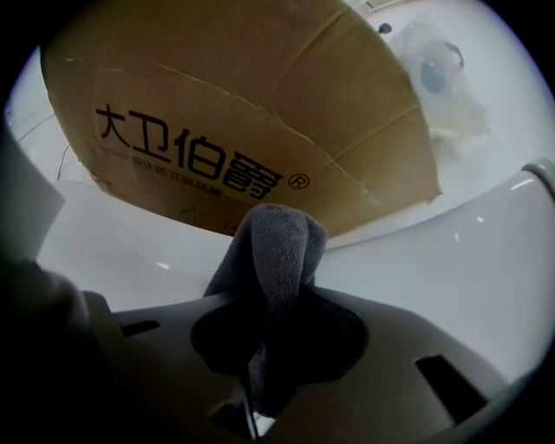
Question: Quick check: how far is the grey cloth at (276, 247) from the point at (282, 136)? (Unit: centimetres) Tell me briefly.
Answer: Estimated: 12.2 cm.

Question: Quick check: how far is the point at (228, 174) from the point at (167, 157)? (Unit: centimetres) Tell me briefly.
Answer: Estimated: 10.5 cm.

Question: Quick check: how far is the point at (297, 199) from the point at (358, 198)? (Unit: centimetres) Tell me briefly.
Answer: Estimated: 11.0 cm.

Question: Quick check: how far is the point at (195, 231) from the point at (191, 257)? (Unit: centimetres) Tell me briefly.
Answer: Estimated: 2.7 cm.

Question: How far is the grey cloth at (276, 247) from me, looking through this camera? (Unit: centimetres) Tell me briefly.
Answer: Somewhere near 9.3 cm.

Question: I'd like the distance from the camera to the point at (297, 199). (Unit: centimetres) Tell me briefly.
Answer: The camera is 23.4 cm from the point at (297, 199).

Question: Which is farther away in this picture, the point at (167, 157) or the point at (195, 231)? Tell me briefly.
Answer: The point at (167, 157) lies farther out.

